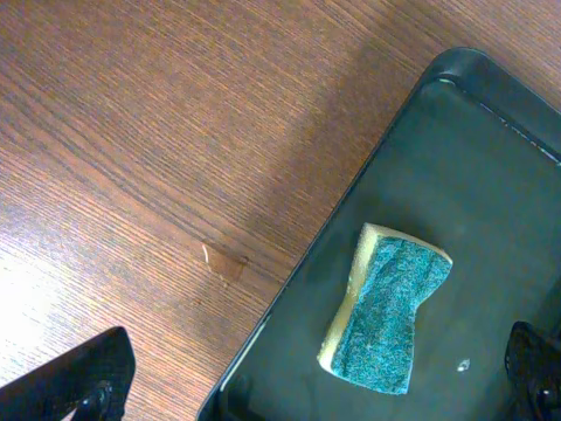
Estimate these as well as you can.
Prompt: Compared to the sponge, is the black tray at (486, 177) more to the left or to the right in this photo?
Response: Right.

Prompt: Which vertical direction in the frame gets the black tray at (486, 177) over to the sponge?
Response: Down.

